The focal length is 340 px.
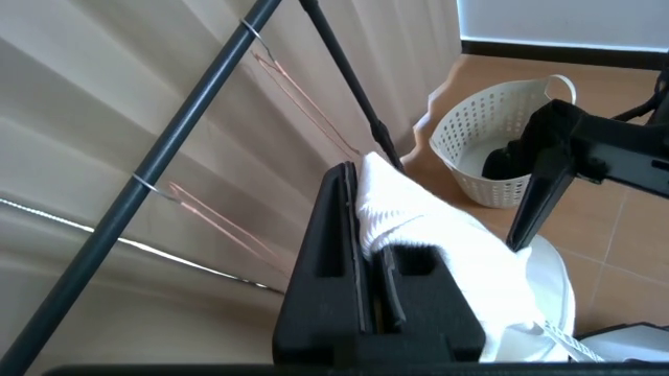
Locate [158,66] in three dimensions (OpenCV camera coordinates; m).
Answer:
(-0.267, -0.188, 0.522)

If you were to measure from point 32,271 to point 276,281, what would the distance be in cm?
59.5

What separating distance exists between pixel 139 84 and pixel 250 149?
27.3 cm

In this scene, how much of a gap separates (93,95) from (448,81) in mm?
1493

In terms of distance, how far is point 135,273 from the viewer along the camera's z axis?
24.57 inches

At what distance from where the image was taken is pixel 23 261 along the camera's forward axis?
18.56 inches

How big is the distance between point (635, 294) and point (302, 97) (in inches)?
45.24

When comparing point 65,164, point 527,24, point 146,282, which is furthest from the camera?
point 527,24

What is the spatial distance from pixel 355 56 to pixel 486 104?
0.56 metres

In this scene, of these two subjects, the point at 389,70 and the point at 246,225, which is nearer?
the point at 246,225

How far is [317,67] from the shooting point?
0.82m

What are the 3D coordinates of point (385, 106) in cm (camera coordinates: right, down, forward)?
(19.3, -29.0, 120.6)

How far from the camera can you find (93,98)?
0.47 meters

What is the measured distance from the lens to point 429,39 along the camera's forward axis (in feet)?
4.26

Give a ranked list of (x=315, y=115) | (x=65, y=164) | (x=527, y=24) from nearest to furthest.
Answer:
(x=65, y=164) → (x=315, y=115) → (x=527, y=24)

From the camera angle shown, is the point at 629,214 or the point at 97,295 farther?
the point at 629,214

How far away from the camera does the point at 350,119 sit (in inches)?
39.94

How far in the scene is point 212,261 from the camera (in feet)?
2.52

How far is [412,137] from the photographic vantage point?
4.906 ft

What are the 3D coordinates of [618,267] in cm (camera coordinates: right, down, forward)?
(91.2, 25.7, 106.2)

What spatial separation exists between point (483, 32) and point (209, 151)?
1.35 metres

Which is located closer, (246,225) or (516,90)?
(246,225)

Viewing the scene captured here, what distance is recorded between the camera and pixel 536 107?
3.703 ft
